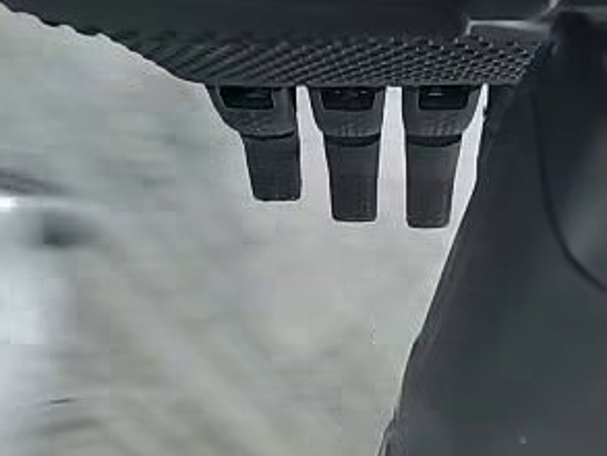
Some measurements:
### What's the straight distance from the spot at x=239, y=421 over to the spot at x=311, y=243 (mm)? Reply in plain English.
That's roughly 244 mm.

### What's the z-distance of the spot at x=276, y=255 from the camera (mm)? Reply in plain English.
764 mm, roughly.

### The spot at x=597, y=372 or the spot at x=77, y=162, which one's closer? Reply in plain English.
the spot at x=597, y=372

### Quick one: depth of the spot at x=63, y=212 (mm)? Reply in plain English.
Somewhere near 627 mm.

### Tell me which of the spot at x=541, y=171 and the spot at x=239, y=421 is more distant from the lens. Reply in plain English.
The spot at x=239, y=421 lies farther out.

